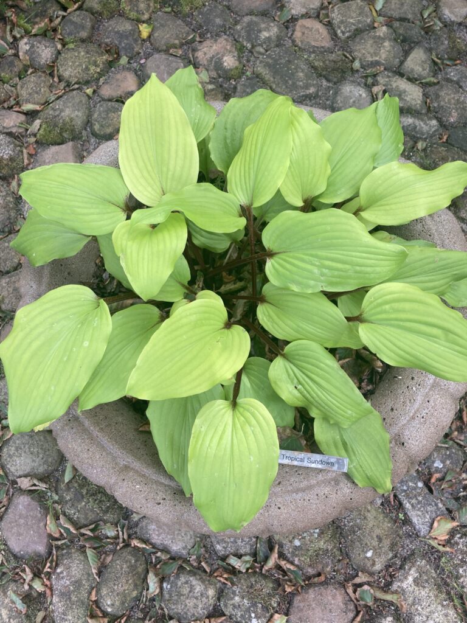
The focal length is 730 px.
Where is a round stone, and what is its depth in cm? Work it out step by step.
Location: (122, 581)
Endpoints: (108, 614), (135, 549)
Span in pixels = sqrt((135 - 108)^2 + (614 - 549)^2) = 70 px
Physical span ≈ 9.9 cm
Distance from the camera = focal length * physical span / span in pixels = 730 * 9.9 / 70 = 103.2 cm
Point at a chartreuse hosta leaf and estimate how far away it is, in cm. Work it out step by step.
Location: (326, 253)
Endpoints: (264, 245), (403, 261)
Span in pixels = sqrt((403 - 264)^2 + (261 - 245)^2) = 140 px
Physical span ≈ 15.7 cm
Distance from the camera = focal length * physical span / span in pixels = 730 * 15.7 / 140 = 81.9 cm
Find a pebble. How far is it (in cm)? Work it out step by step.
Location: (370, 538)
Endpoints: (363, 507), (378, 572)
Span in pixels = sqrt((378 - 363)^2 + (572 - 507)^2) = 67 px
Physical span ≈ 9.7 cm
Distance from the camera = focal length * physical span / span in pixels = 730 * 9.7 / 67 = 105.7 cm
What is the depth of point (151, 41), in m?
1.29
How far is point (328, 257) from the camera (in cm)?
81.8
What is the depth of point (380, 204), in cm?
91.3
